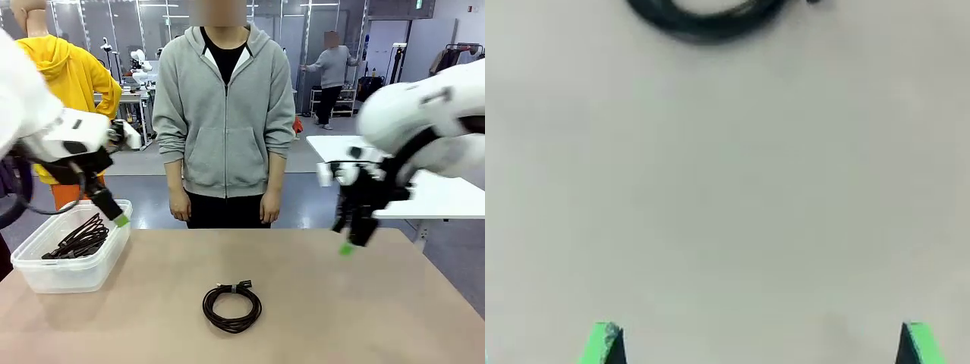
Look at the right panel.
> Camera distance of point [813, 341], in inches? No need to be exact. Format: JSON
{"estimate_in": 13}
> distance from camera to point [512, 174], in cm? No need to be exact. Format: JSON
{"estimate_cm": 34}
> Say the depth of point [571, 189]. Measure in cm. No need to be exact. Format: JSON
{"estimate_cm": 34}
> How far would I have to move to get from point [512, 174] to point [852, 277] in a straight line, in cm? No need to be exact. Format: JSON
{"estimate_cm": 26}
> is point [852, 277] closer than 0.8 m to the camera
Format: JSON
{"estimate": true}
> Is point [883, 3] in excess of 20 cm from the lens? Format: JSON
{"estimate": true}
